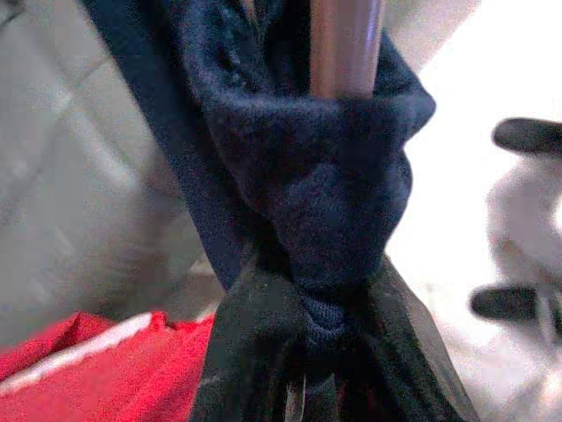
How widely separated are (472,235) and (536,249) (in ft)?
0.328

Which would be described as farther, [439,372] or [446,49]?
[446,49]

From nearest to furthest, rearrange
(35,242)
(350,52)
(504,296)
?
(350,52), (35,242), (504,296)

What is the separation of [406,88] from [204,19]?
0.119ft

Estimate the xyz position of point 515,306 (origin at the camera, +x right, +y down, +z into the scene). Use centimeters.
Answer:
(39.0, 16.0, 58.8)

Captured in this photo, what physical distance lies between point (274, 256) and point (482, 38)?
0.763m

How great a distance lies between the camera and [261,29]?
6.2cm

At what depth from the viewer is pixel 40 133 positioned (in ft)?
1.616

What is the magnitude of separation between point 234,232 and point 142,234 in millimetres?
432

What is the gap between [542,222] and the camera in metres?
0.596

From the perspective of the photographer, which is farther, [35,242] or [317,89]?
[35,242]

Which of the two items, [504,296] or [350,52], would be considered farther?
[504,296]

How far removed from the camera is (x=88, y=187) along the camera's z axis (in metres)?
0.439

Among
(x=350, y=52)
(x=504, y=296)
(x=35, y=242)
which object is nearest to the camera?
(x=350, y=52)

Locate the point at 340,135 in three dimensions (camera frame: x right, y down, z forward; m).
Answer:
(0.009, -0.011, 0.053)

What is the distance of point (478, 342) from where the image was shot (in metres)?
0.600

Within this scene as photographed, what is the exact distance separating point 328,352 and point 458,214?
64.8 cm

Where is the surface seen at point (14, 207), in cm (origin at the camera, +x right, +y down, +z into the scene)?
(-36.1, -0.5, 48.7)

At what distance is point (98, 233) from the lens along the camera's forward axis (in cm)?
45.6

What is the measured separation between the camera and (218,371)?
0.178 ft

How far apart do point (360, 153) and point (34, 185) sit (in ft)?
1.777

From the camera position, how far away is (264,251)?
6.7 cm

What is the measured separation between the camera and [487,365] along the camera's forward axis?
592 millimetres
